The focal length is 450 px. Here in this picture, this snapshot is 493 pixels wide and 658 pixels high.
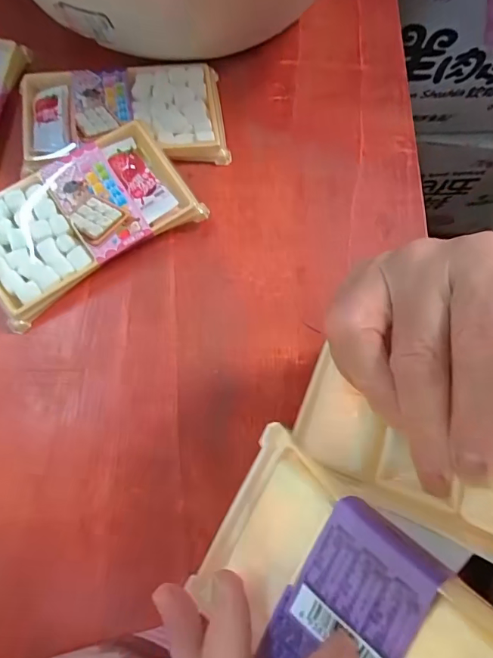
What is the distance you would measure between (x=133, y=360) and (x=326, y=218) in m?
0.155

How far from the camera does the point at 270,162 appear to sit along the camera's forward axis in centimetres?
30.4

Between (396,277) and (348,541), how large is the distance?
0.301 ft

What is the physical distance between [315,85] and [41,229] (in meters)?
0.219

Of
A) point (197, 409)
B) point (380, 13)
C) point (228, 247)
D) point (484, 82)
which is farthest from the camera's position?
point (484, 82)

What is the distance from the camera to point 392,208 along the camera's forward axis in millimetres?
305

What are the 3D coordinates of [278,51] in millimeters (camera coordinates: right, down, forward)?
(24, -203, 329)

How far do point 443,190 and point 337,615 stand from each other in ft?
2.967

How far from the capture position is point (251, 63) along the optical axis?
0.323 meters

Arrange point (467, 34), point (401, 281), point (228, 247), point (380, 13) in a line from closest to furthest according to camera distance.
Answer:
1. point (401, 281)
2. point (228, 247)
3. point (380, 13)
4. point (467, 34)

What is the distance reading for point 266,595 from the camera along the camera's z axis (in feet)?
0.518

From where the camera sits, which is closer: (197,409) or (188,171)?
(197,409)

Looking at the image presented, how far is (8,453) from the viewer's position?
0.247 metres

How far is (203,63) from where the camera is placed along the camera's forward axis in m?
0.308

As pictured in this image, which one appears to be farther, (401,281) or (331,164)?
(331,164)

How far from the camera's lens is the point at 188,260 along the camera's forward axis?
28.8 centimetres

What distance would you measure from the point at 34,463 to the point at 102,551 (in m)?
0.061

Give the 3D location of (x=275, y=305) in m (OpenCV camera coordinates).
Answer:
(0.018, -0.014, 0.281)

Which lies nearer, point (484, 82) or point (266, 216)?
point (266, 216)

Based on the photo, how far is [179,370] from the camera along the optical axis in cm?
26.5

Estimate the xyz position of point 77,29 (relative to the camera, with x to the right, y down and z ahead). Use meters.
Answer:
(-0.112, -0.198, 0.298)

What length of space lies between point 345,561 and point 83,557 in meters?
0.158

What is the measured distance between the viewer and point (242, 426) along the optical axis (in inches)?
10.24
